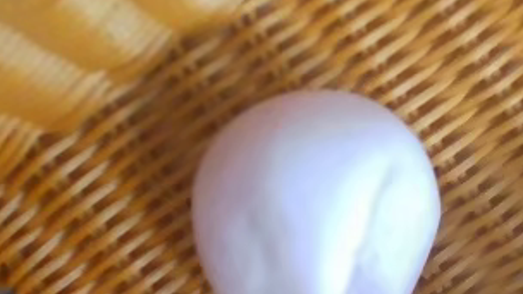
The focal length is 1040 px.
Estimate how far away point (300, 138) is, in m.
0.24
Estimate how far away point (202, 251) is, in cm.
25.8
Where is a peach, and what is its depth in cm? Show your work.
Location: (317, 227)
Endpoints: (198, 167), (419, 278)
Size in pixels = √((419 − 198)² + (278 − 167)²) = 247 px
True size ≈ 6.1 cm
Depth = focal length × true size / size in pixels = 1040 × 6.1 / 247 = 25.7 cm
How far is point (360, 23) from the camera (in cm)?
27.8
